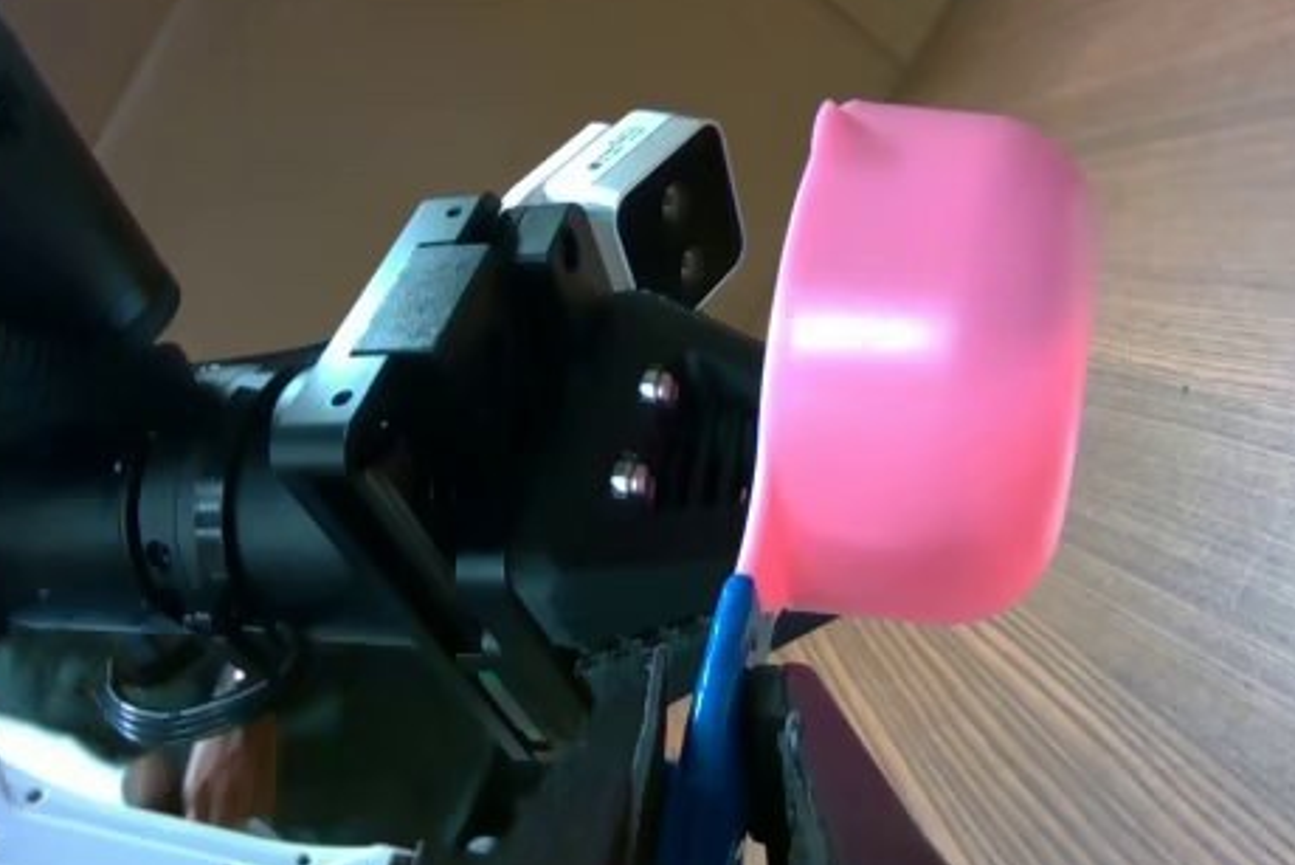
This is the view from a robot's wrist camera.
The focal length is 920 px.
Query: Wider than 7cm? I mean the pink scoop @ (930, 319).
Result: nope
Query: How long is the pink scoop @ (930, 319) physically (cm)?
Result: 6cm
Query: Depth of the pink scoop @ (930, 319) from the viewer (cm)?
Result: 10cm
